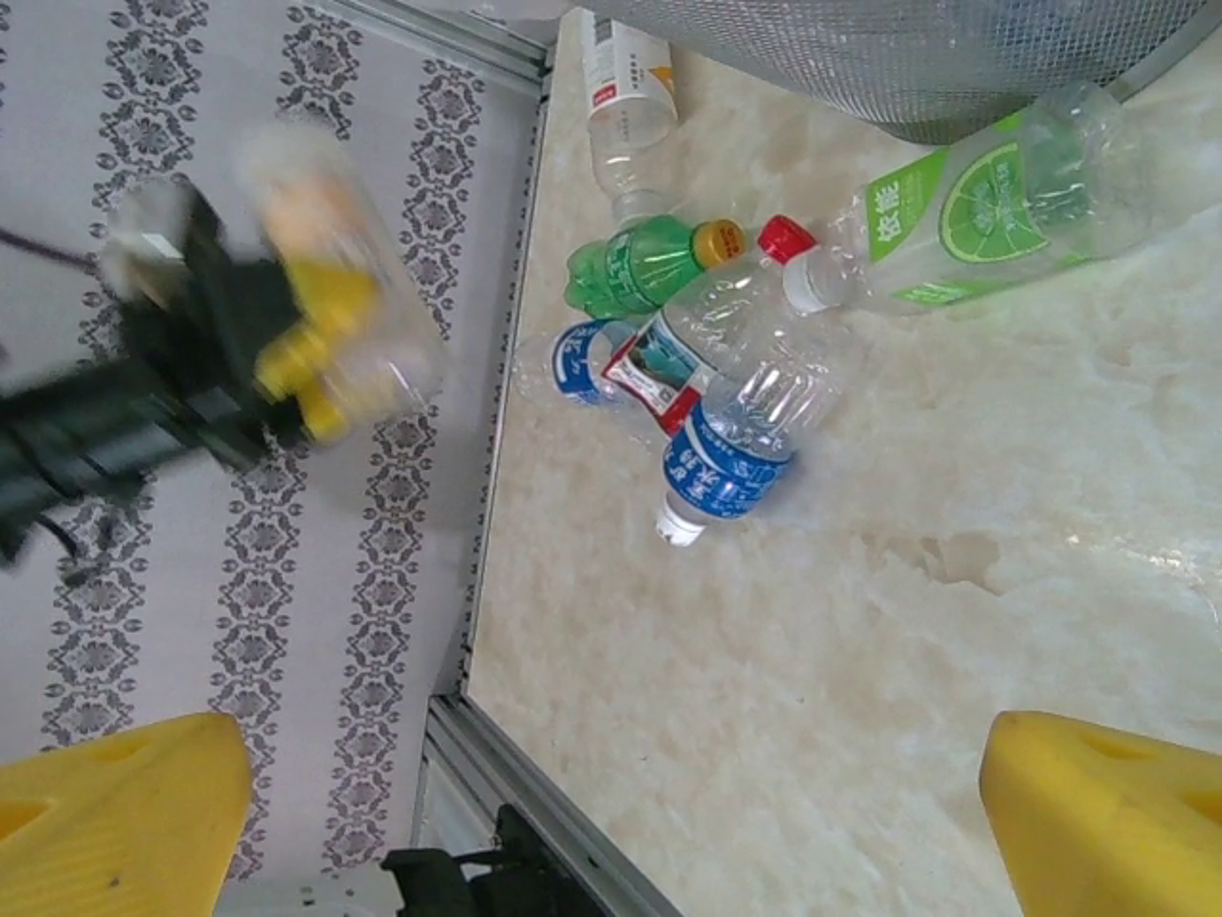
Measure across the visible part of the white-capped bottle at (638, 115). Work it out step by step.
Real size ~ 6.5 cm
Endpoints: (589, 119), (677, 112)
Apparent size = sqrt((677 - 589)**2 + (119 - 112)**2) = 88 px
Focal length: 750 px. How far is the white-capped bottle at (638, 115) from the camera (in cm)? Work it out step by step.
Depth = focal length * real size / apparent size = 750 * 6.5 / 88 = 55.4 cm
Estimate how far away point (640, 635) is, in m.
0.556
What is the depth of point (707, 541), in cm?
50.4
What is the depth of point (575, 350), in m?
0.546
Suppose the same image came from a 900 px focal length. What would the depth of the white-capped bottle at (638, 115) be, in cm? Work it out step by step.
Depth = focal length * real size / apparent size = 900 * 6.5 / 88 = 66.5 cm
